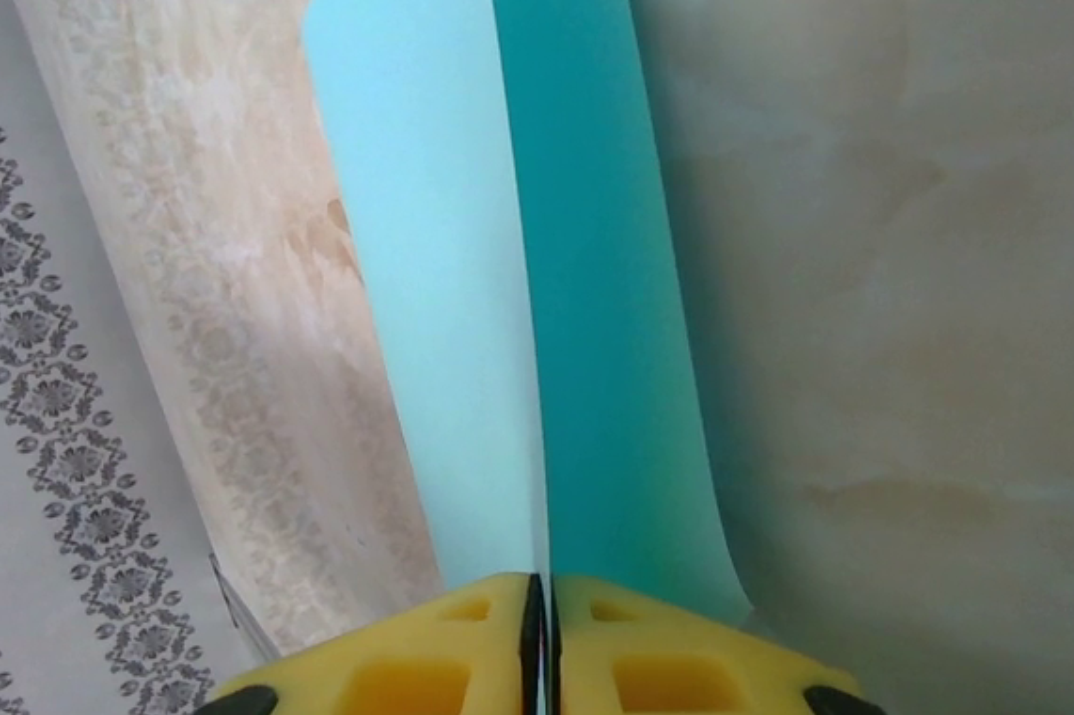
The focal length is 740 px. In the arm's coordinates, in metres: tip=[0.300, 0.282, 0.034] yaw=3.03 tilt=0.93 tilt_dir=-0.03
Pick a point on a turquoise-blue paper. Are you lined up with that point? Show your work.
Turquoise-blue paper: pixel (473, 47)
Where the gripper would land, going straight down: (674, 526)
Error right in the picture ≈ -0.032 m
Error up in the picture ≈ 0.062 m
Picture right, in the arm's axes = (cos(yaw), sin(yaw)) = (cos(3.03), sin(3.03)) = (-0.994, 0.111)
Picture up, in the arm's axes = (-sin(yaw), cos(yaw)) = (-0.111, -0.994)
Move = error right × picture right + error up × picture up = -0.032 × (-0.994, 0.111) + 0.062 × (-0.111, -0.994) = (0.025, -0.065) m
Goal = tip + move = (0.300, 0.282) + (0.025, -0.065) = (0.325, 0.217) m
Length of the move = √(0.025² + (-0.065)²) = 0.070 m
Lined up (within 0.02 m)? 0.070 ≥ 0.02, so no
